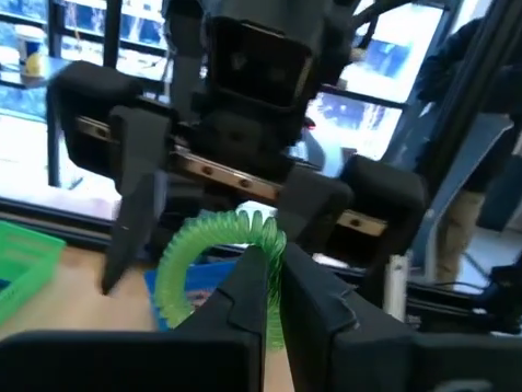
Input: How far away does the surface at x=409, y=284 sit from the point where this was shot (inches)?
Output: The surface at x=409, y=284 sits about 26.5 inches away.
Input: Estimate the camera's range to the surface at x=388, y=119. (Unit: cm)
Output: Approximately 329.8 centimetres.
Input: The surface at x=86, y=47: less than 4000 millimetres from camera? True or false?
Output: True.
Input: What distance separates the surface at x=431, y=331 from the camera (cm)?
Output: About 62.9 centimetres.
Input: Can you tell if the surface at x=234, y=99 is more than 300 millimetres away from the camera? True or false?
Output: False.
